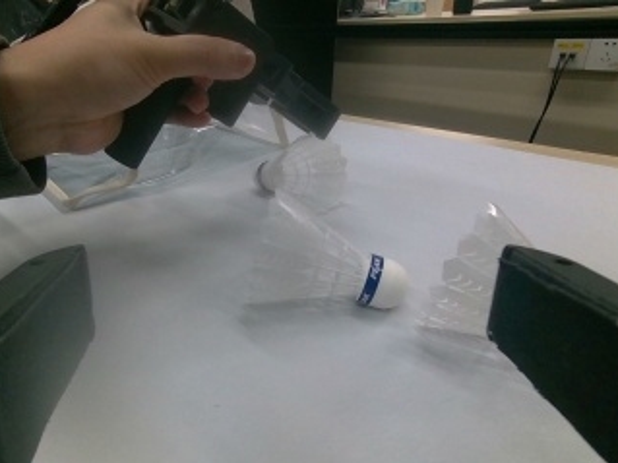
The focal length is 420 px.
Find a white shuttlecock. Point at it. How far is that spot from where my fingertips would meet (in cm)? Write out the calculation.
Where the fingertips would meet: pixel (284, 256), depth ≈ 11.2 cm
White shuttlecock: pixel (305, 173), depth ≈ 32.9 cm
Ahead = object depth − fingertip depth = 32.9 − 11.2 = 21.7 cm
Right of the fingertips ≈ 3.3 cm
Down from the fingertips ≈ -5.2 cm
Distance = √(ahead² + right² + down²) = √(21.7² + 3.3² + (-5.2)²) = 22.6 cm
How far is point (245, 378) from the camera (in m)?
0.18
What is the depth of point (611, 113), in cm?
118.8
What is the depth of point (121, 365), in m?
0.20
